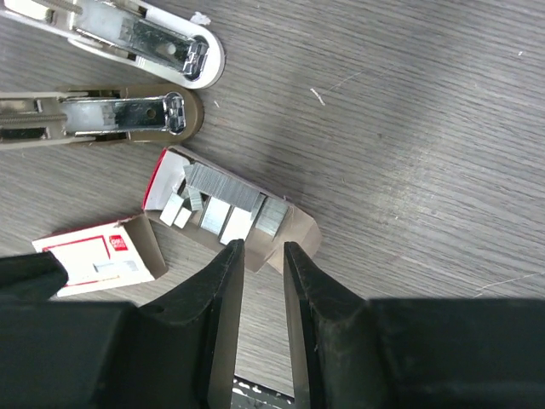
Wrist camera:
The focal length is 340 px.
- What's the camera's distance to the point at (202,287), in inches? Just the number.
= 4
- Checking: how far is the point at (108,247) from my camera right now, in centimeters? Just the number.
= 18
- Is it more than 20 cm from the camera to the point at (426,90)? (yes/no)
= No
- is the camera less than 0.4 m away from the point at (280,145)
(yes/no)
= Yes
